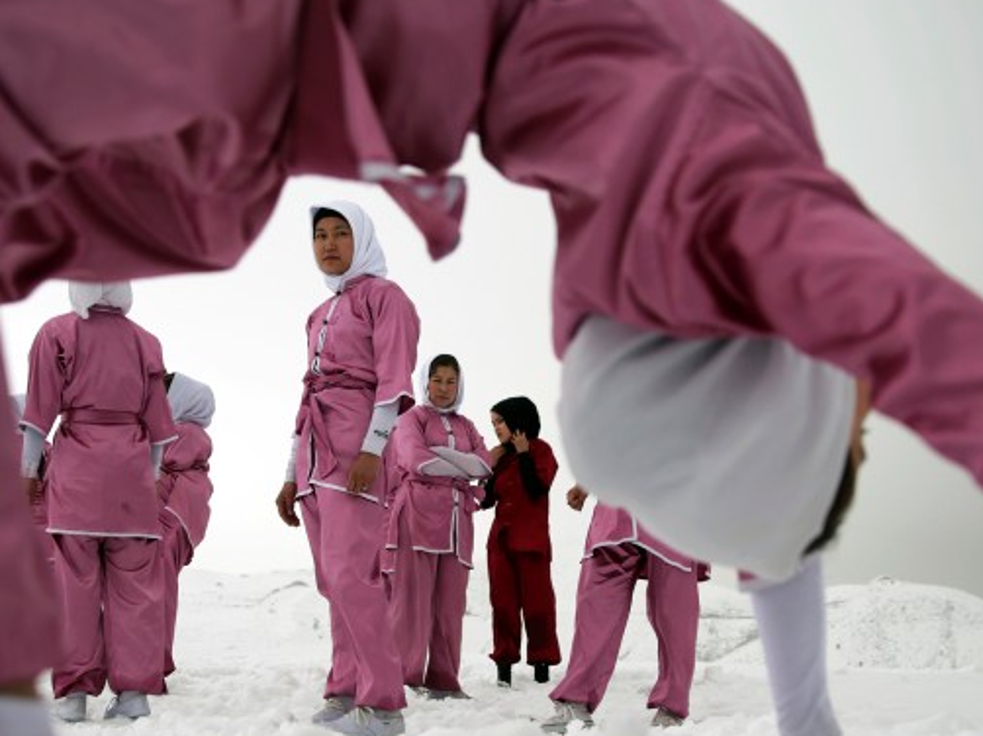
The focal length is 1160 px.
Compute the depth of the pink uniform trousers located at 353,596 in camera coordinates.
Options: 358 centimetres | 587 centimetres | 961 centimetres | 219 centimetres
358 centimetres

